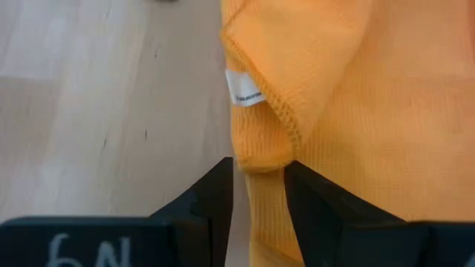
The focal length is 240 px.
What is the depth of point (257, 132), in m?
0.106
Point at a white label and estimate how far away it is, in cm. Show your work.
Position in the image: (245, 94)
Edge pixels: (241, 72), (249, 106)
Size in pixels = √((249 − 241)² + (106 − 72)²) = 35 px
Real size ≈ 1.6 cm
Depth = focal length × real size / size in pixels = 240 × 1.6 / 35 = 11.0 cm
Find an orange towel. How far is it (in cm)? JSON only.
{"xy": [259, 160], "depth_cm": 10.4}
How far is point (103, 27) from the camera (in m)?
0.149
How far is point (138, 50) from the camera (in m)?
0.143
